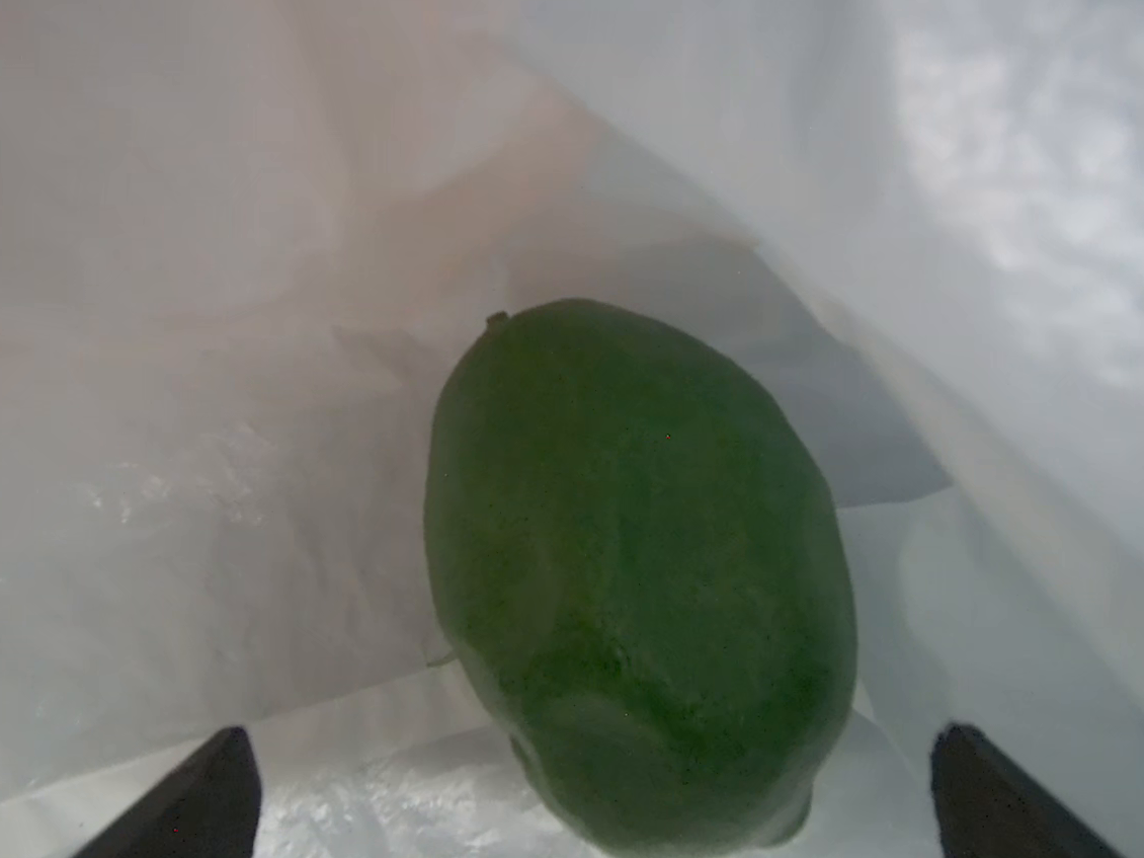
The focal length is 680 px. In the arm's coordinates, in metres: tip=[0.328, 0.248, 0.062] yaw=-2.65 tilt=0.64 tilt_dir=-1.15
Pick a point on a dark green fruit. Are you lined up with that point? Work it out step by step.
Dark green fruit: at (634, 586)
Spot straight below the gripper: (587, 759)
Offset right in the picture ≈ 0.006 m
Offset up in the picture ≈ 0.023 m
Picture right, in the arm's axes = (cos(yaw), sin(yaw)) = (cos(-2.65), sin(-2.65)) = (-0.882, -0.472)
Picture up, in the arm's axes = (-sin(yaw), cos(yaw)) = (0.472, -0.882)
Move = offset right × picture right + offset up × picture up = 0.006 × (-0.882, -0.472) + 0.023 × (0.472, -0.882) = (0.006, -0.023) m
New position = tip + move = (0.328, 0.248) + (0.006, -0.023) = (0.334, 0.225) m
Length of the move = √(0.006² + (-0.023)²) = 0.024 m
Lined up (within 0.02 m)? 0.024 ≥ 0.02, so no
